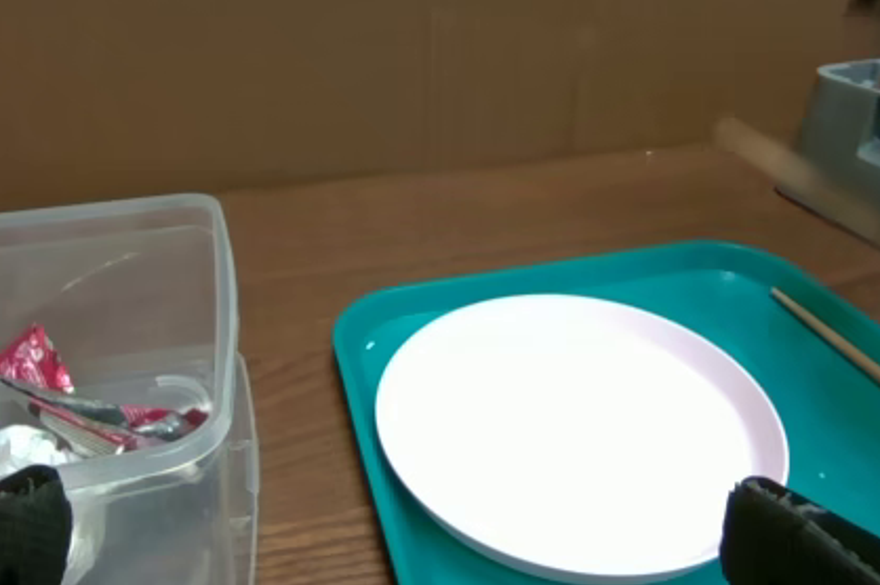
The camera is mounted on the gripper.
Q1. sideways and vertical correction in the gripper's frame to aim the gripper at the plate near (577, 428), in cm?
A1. right 8.8 and down 14.8

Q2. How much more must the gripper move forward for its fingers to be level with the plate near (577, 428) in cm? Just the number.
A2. 19.5

